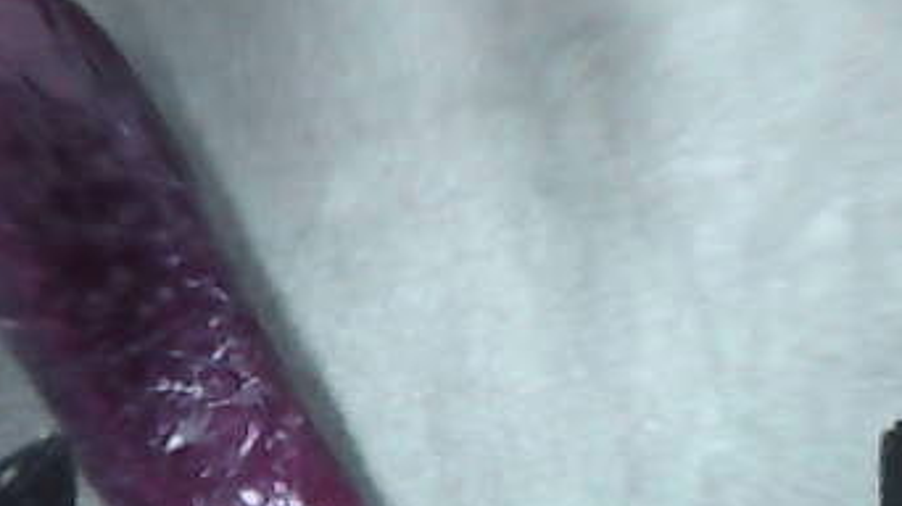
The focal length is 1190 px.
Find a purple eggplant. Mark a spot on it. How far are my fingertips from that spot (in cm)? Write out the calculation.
Where the fingertips would meet: pixel (480, 467), depth ≈ 13.3 cm
Purple eggplant: pixel (54, 183), depth ≈ 19.0 cm
Forward = object depth - fingertip depth = 19.0 - 13.3 = 5.7 cm
Right of the fingertips ≈ -6.7 cm
Down from the fingertips ≈ -3.4 cm
Straight-line distance = √(forward² + right² + down²) = √(5.7² + (-6.7)² + (-3.4)²) = 9.4 cm
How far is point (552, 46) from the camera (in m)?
0.249
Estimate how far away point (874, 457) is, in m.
0.258
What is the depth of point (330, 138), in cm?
23.5
